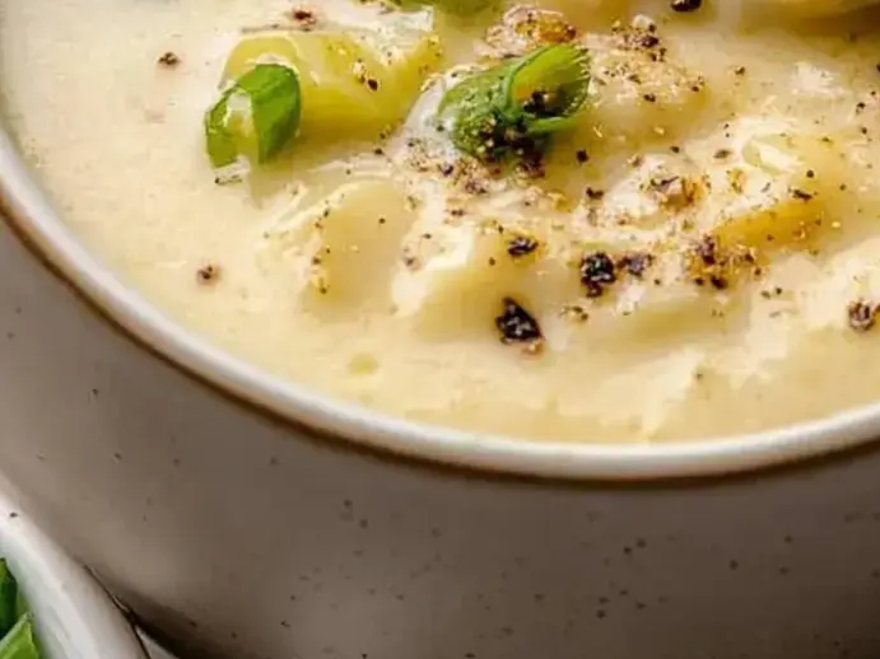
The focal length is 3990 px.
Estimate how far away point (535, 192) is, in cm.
34.6
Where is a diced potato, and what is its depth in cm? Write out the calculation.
Location: (345, 75)
Edges: (227, 64), (423, 83)
Apparent size = √((423 - 227)² + (83 - 64)²) = 197 px
Real size ≈ 1.7 cm
Distance = focal length · real size / apparent size = 3990 · 1.7 / 197 = 34.4 cm
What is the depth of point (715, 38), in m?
0.357
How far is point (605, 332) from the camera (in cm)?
33.5
